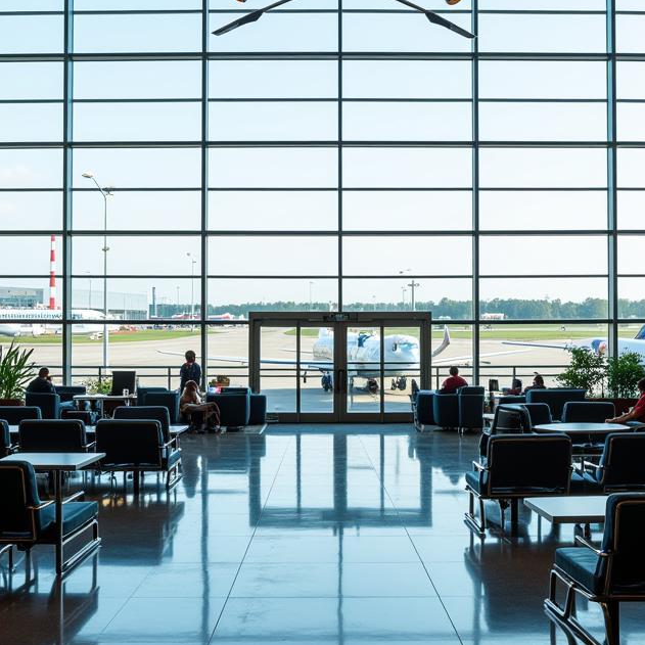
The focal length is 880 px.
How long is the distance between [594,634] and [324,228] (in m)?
12.5

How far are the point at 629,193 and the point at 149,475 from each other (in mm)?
10759

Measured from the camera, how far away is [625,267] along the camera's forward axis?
16755 mm

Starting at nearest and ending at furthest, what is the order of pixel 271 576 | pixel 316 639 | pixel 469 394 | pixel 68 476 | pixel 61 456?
pixel 316 639
pixel 271 576
pixel 61 456
pixel 68 476
pixel 469 394

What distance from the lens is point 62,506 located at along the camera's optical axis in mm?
6491

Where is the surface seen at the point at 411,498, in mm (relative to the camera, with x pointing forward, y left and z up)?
(9336, -934, -1834)

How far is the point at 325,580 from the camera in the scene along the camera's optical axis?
6224 mm

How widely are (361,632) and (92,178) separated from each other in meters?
13.3

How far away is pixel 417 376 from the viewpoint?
56.0 ft

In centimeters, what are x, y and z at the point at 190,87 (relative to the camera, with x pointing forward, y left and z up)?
(1671, 252, 449)

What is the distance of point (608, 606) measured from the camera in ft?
15.3

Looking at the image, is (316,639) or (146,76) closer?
(316,639)

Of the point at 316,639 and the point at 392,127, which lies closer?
the point at 316,639

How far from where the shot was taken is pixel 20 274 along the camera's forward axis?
662 inches

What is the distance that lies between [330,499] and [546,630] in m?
4.26

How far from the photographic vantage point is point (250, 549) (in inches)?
281

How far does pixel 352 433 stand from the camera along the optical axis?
1524 cm

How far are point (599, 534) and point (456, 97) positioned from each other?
10.9 m

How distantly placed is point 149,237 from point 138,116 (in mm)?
2326

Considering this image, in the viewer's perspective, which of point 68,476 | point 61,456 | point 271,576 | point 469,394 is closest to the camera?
point 271,576

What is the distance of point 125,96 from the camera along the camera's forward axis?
16.7 m

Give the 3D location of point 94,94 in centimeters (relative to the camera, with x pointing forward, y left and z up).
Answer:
(1671, 434, 435)

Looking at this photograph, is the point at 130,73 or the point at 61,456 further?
the point at 130,73
